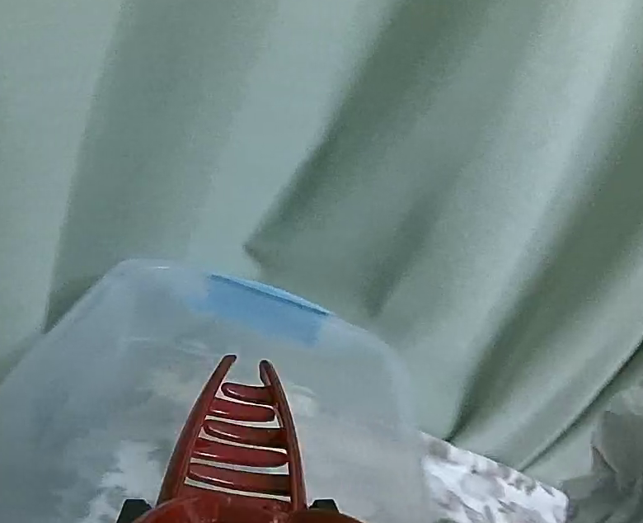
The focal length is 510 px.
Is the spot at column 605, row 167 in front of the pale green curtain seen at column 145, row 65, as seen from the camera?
no
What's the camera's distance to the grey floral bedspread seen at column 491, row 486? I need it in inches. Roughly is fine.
about 21 inches
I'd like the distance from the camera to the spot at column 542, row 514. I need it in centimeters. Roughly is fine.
about 52 centimeters
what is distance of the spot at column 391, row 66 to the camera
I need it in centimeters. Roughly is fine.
about 41 centimeters
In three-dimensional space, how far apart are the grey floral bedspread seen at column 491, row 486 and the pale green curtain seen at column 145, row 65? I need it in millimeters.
about 545 millimeters
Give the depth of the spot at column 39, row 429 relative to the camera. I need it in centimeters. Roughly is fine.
about 22 centimeters
